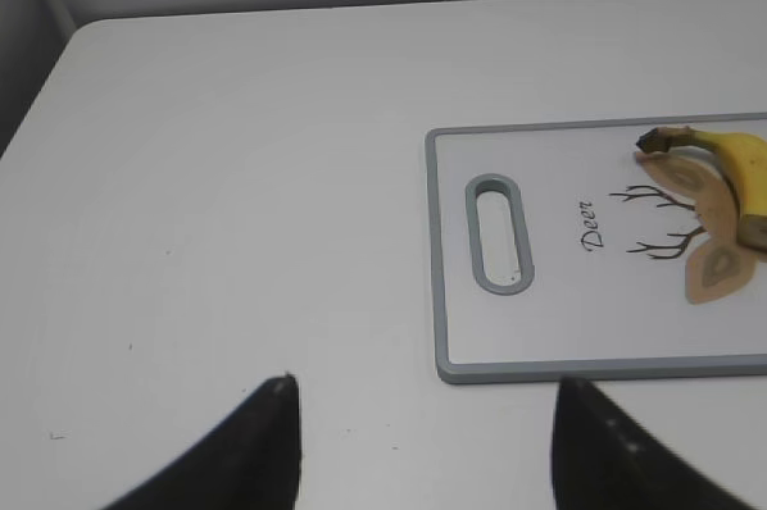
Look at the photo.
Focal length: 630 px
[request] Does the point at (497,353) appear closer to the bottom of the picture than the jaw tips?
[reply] No.
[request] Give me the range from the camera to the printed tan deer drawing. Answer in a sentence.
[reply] The estimated depth of the printed tan deer drawing from the camera is 41.1 cm.
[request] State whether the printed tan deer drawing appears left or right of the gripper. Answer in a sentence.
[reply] Horizontally, the printed tan deer drawing is offset from the gripper to the right.
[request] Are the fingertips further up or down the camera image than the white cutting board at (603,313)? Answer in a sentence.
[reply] The fingertips are further down in the camera image.
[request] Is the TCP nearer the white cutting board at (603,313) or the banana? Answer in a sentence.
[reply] In the comparison of the white cutting board and the banana, the gripper's nearest is the white cutting board.
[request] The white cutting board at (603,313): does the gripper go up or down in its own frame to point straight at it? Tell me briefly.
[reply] You'd move down.
